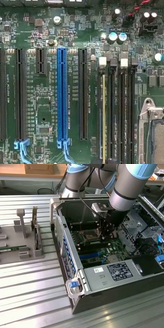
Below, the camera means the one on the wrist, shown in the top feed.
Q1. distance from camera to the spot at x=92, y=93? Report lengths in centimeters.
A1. 21.6 centimeters

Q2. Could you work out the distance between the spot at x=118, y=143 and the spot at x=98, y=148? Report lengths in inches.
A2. 0.8 inches

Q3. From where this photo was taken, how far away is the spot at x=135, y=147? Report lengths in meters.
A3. 0.213 meters

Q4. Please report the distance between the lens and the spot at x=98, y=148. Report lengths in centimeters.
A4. 21.3 centimeters

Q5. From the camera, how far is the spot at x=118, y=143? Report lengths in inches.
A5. 8.2 inches

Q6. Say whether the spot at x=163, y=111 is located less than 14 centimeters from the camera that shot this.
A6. no

